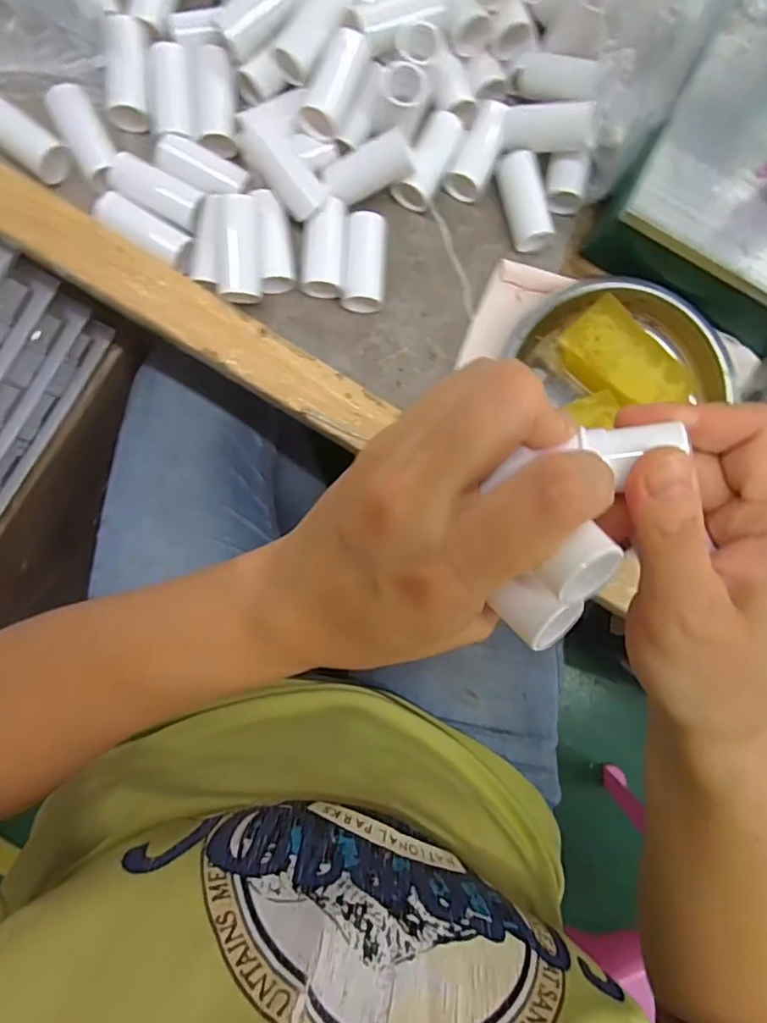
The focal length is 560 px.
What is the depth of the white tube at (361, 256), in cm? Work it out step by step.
Edges: (369, 211), (361, 313)
Real span ≈ 5.4 cm
Span in pixels = √((369 − 361)² + (313 − 211)²) = 102 px
Distance from the camera = focal length × real span / span in pixels = 560 × 5.4 / 102 = 29.6 cm
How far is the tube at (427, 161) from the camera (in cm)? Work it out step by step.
Edges: (455, 114), (405, 208)
Real span ≈ 5.7 cm
Span in pixels = √((455 − 405)² + (208 − 114)²) = 106 px
Distance from the camera = focal length × real span / span in pixels = 560 × 5.7 / 106 = 30.1 cm
